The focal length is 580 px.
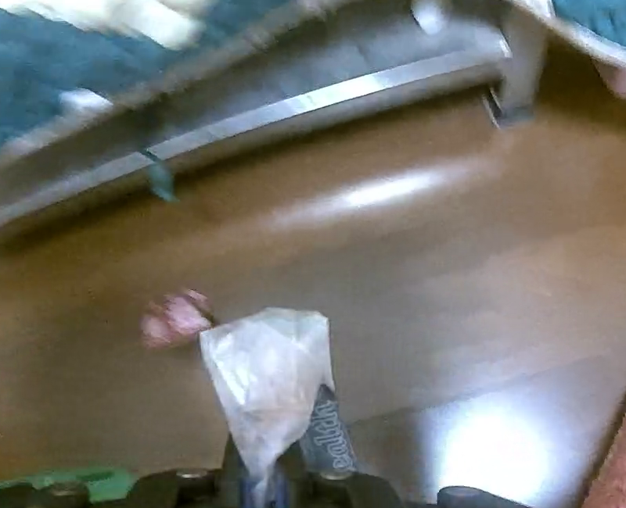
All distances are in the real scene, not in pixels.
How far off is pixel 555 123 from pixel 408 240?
165 millimetres

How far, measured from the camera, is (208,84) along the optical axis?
0.40 m

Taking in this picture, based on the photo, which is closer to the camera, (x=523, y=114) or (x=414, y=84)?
(x=414, y=84)

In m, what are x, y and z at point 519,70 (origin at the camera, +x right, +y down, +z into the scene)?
(0.149, -0.134, 0.386)

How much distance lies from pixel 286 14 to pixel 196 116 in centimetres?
13.0

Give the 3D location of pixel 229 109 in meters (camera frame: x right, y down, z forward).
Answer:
(-0.056, -0.101, 0.391)

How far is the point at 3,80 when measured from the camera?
0.794 feet

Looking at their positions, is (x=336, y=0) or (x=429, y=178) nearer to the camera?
(x=336, y=0)

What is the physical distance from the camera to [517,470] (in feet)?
1.27

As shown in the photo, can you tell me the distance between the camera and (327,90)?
381mm

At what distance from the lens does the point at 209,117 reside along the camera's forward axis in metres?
0.39

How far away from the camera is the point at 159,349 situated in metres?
0.47

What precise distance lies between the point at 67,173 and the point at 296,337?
32.7 centimetres

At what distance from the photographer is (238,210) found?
0.49 metres

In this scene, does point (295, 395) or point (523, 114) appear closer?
point (295, 395)

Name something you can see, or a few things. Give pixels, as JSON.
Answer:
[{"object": "crumpled clear plastic wrapper", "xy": [272, 381]}, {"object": "green tube", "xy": [106, 484]}]

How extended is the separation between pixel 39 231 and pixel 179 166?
214mm

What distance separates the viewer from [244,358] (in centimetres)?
13.3
